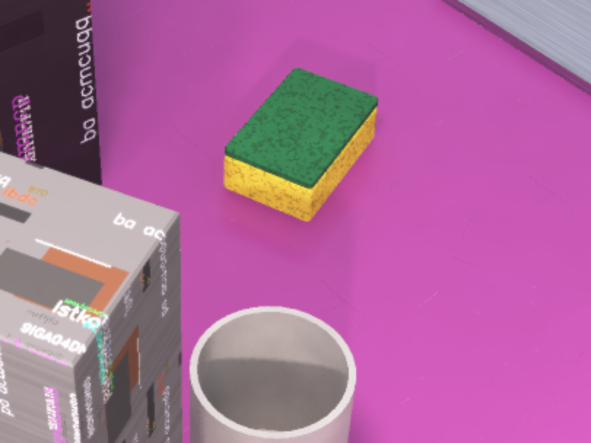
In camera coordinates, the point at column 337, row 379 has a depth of 58.6 centimetres.
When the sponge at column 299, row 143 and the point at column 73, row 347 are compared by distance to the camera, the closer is the point at column 73, row 347.
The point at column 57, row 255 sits 32.0 centimetres from the camera.
